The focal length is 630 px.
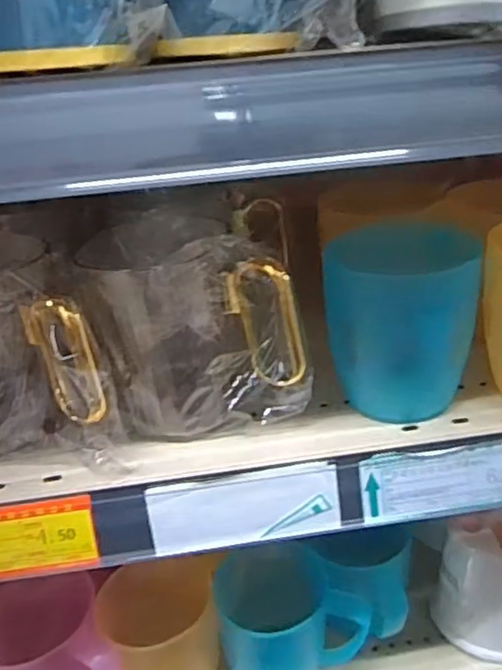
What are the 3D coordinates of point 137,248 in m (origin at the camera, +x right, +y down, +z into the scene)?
(-0.066, -0.050, 0.374)

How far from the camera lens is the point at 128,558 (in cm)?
34.8

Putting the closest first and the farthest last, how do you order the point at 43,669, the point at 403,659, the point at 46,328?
1. the point at 46,328
2. the point at 43,669
3. the point at 403,659

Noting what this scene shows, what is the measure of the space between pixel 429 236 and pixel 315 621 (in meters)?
0.313

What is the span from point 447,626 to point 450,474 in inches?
9.31

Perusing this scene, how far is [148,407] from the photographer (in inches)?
14.23

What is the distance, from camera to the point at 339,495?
1.120 feet

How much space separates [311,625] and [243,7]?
1.402ft

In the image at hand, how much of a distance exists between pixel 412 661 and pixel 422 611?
4.3 centimetres

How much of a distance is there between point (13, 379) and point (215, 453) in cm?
11.6

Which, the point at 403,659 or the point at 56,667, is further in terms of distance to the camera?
the point at 403,659

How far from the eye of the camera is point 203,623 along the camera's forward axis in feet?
1.523

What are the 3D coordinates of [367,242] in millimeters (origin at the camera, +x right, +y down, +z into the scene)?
(67, -53, 356)

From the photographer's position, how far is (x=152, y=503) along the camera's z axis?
339mm

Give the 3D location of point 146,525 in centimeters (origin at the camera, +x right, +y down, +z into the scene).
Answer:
(-5.5, 10.2, 34.2)

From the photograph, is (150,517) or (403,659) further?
(403,659)

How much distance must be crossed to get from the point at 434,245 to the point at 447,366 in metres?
0.068

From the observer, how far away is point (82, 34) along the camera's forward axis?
0.852 feet

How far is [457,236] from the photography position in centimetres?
34.7

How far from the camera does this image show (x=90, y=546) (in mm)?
345

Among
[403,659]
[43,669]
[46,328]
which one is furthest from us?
[403,659]

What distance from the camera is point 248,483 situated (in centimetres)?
33.8

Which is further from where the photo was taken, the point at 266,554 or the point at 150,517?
the point at 266,554
